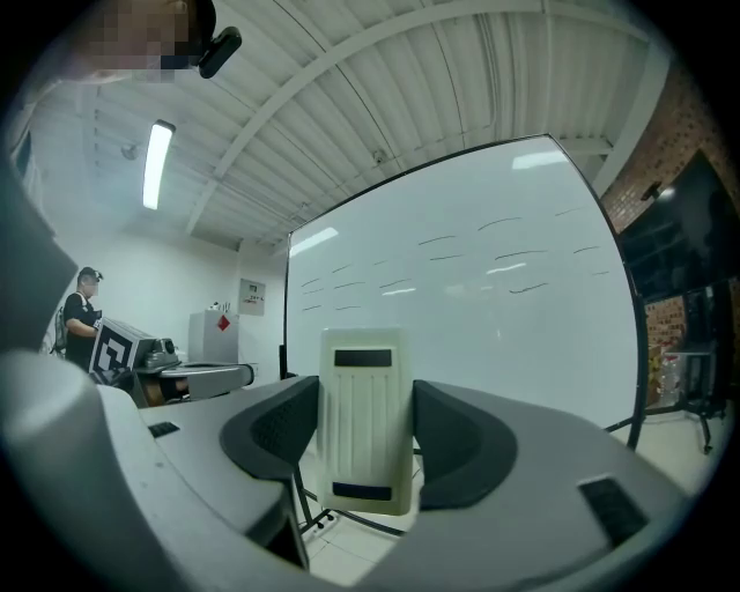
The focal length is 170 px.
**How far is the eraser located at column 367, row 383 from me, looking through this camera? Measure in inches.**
about 3.4 inches

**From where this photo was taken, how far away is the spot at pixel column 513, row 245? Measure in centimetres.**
about 35.7 centimetres

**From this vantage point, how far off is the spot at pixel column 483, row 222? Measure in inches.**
about 15.9 inches

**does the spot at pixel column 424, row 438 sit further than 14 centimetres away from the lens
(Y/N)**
N

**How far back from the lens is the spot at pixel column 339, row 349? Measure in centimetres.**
about 9.5 centimetres

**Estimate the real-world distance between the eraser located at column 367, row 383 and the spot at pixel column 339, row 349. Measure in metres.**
about 0.024 metres

